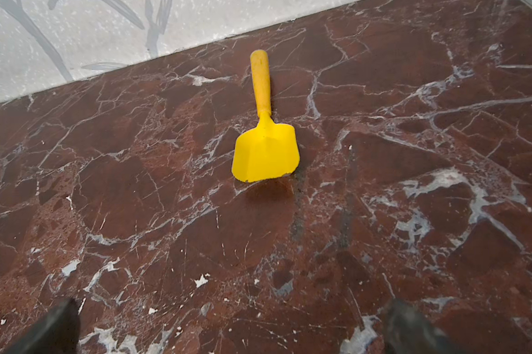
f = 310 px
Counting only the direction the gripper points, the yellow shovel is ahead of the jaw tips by 22.9 cm.
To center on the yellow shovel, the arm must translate right.
